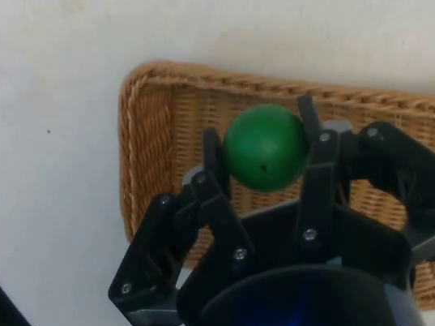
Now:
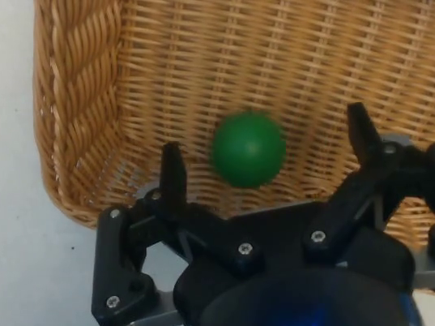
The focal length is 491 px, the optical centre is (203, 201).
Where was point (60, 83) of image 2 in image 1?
[133, 154]
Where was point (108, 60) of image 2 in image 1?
[162, 133]
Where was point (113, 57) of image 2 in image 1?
[165, 130]
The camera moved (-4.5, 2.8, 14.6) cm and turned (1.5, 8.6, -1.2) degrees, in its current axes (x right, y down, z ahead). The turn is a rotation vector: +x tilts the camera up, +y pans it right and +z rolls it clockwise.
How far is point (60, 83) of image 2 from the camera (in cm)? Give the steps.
In image 1: (133, 154)
Lens distortion: small
Without the rotation = (133, 154) rotated by (-1.5, -8.6, 1.2) degrees = (57, 163)
Shift in y = 163 - 83 = 80 px
Pixels from centre = 163 - 201 = -38 px
Depth = (focal length * move down - pixels from centre * move ahead) / shift = (491 * 2.8 - (-38) * 14.6) / 80 = (1374.8 - (-554.8)) / 80 = 1929.6 / 80 = 24.1 cm
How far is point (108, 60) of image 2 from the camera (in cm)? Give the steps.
In image 1: (162, 133)
Lens distortion: small
Without the rotation = (162, 133) rotated by (-1.5, -8.6, 1.2) degrees = (88, 143)
Shift in y = 143 - 60 = 83 px
Pixels from centre = 143 - 201 = -58 px
Depth = (focal length * move down - pixels from centre * move ahead) / shift = (491 * 2.8 - (-58) * 14.6) / 83 = (1374.8 - (-846.8)) / 83 = 2221.6 / 83 = 26.8 cm
